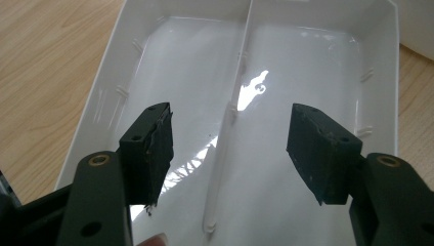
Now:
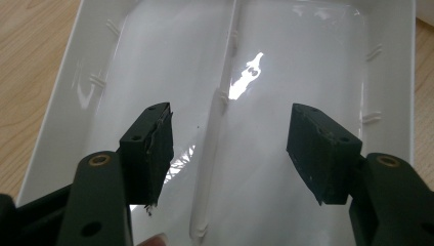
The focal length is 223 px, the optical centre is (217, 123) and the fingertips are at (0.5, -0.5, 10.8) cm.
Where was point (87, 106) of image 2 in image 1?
[112, 113]
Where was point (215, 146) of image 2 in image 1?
[225, 153]
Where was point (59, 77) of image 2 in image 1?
[93, 87]
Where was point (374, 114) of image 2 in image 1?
[366, 128]
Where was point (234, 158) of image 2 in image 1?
[242, 164]
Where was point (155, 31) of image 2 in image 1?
[174, 50]
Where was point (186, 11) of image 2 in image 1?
[202, 34]
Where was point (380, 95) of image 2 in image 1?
[371, 112]
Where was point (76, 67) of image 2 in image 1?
[105, 77]
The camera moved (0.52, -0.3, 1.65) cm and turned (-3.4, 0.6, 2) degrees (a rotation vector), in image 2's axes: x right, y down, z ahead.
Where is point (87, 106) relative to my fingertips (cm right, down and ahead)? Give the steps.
Match in image 1: (112, 113)
Lens distortion: small
Corrected for the turn = (112, 113) rotated by (3.4, -0.6, -2) degrees = (108, 103)
Parallax in x = 108 - 87 = 21 px
Pixels from centre = 108 - 217 = -109 px
Depth = (focal length · move right - pixels from centre · move ahead) / parallax = (223 · 0.52 - (-109) · 1.65) / 21 = (115.96 - (-179.85)) / 21 = 295.81 / 21 = 14.1 cm
Right of the camera = (x - centre x) · depth / focal length = (87 - 217) · 14.1 / 223 = -8.2 cm
Down from the camera = (y - centre y) · depth / focal length = (106 - 123) · 14.1 / 223 = -1.1 cm
From the fingertips = (right, down, depth) - fingertips = (-8.2, -1.1, 14.1) - (0.5, -0.5, 10.8) = (-8.7, -0.6, 3.3) cm
Between the fingers? no
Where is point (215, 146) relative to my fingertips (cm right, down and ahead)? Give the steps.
Match in image 1: (225, 153)
Lens distortion: small
Corrected for the turn = (225, 153) rotated by (3.4, -0.6, -2) degrees = (223, 139)
Parallax in x = 223 - 215 = 8 px, too small to triangulate
Depth ≈ 13.2 cm
Right of the camera = (x - centre x) · depth / focal length = (215 - 217) · 13.2 / 223 = -0.1 cm
Down from the camera = (y - centre y) · depth / focal length = (146 - 123) · 13.2 / 223 = 1.4 cm
From the fingertips = (right, down, depth) - fingertips = (-0.1, 1.4, 13.2) - (0.5, -0.5, 10.8) = (-0.6, 1.9, 2.4) cm
Between the fingers? no
